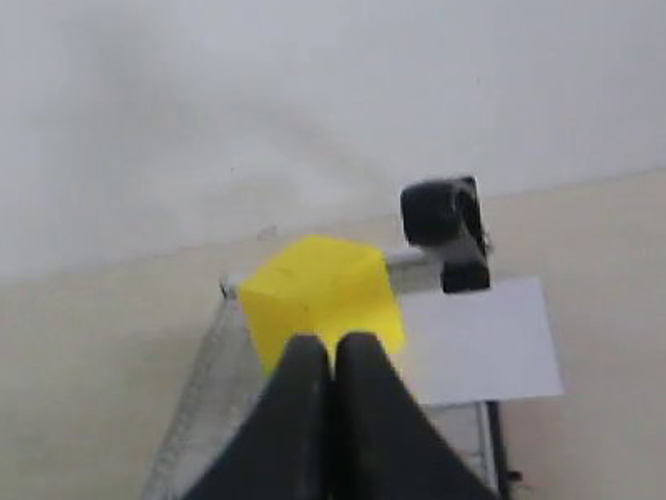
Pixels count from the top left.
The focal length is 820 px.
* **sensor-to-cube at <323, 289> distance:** 427mm.
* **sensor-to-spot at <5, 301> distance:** 769mm.
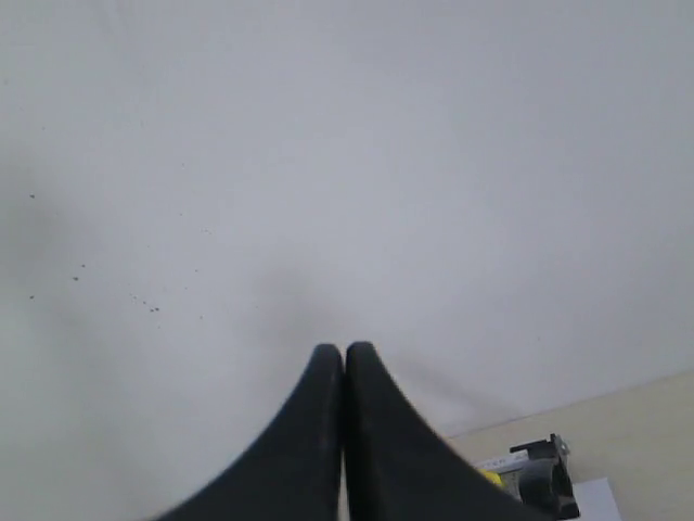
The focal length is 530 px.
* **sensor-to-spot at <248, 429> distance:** 808mm.
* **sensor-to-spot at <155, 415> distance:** 838mm.
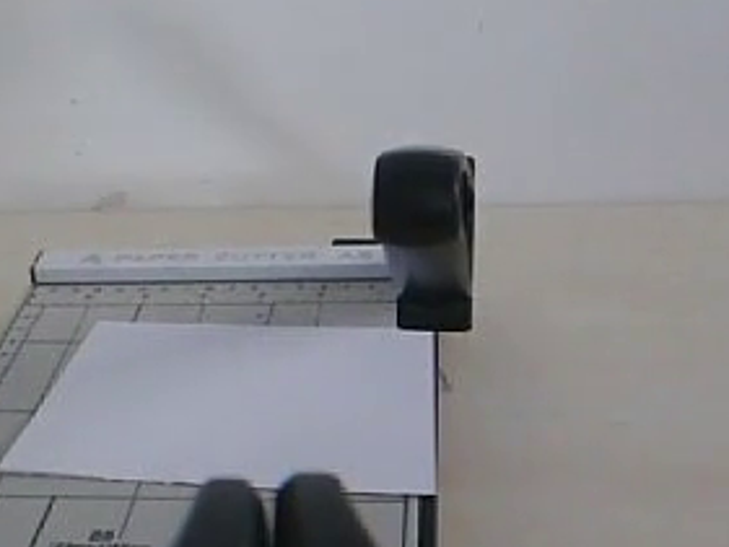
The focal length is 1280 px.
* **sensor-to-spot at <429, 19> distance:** 653mm.
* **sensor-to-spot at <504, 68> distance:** 663mm.
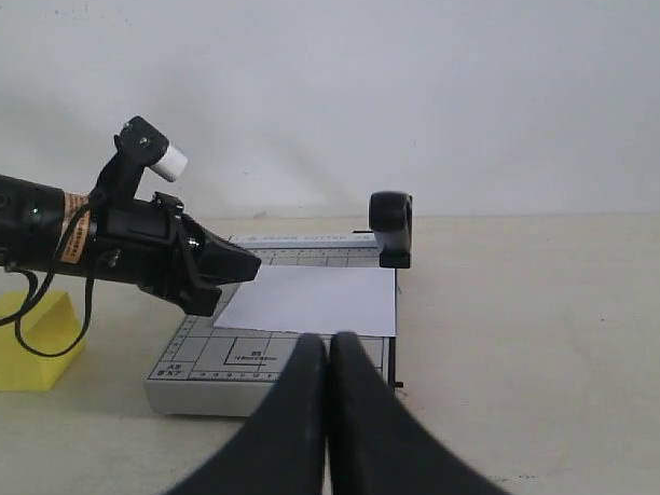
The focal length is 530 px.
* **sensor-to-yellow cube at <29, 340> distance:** 423mm.
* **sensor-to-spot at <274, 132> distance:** 665mm.
